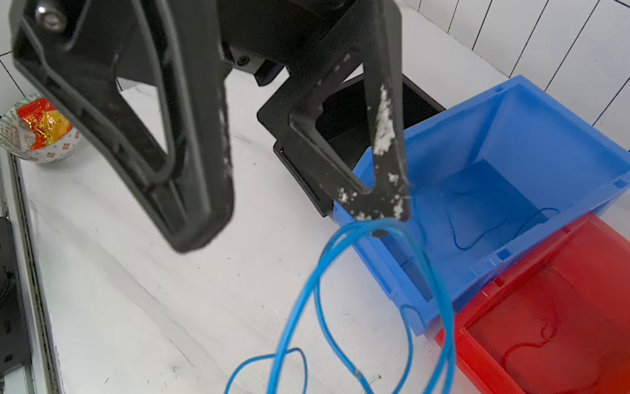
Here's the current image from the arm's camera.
1. Please tell me the depth of the spot at pixel column 372, row 0 as seen from the camera.
It's about 14.2cm away.
2. Please tell me the depth of the spot at pixel column 557, row 158 as seen from the camera.
It's about 46.8cm away.
3. Please tell me the depth of the spot at pixel column 358, row 15 as seen from the camera.
It's about 14.5cm away.
4. Please tell me the depth of the spot at pixel column 422, row 130 as seen from the camera.
It's about 43.1cm away.
5. Please tell me the depth of the spot at pixel column 562, row 186 as seen from the camera.
It's about 47.6cm away.
6. Please tell me the depth of the spot at pixel column 201, row 306 as seen from the camera.
It's about 42.9cm away.
7. What's the distance from my viewpoint to the spot at pixel column 207, row 221?
About 7.6cm.
